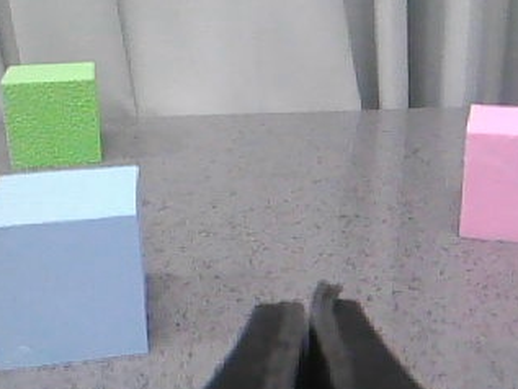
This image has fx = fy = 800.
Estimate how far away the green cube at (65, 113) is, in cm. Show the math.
Physical size ≈ 6.1 cm
Opposite edges: (6, 118), (99, 111)
Apparent size = √((99 - 6)² + (118 - 111)²) = 93 px
Depth = focal length · physical size / apparent size = 800 · 6.1 / 93 = 52.5 cm
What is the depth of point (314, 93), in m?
0.702
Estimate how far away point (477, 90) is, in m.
0.736
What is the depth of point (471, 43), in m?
0.714
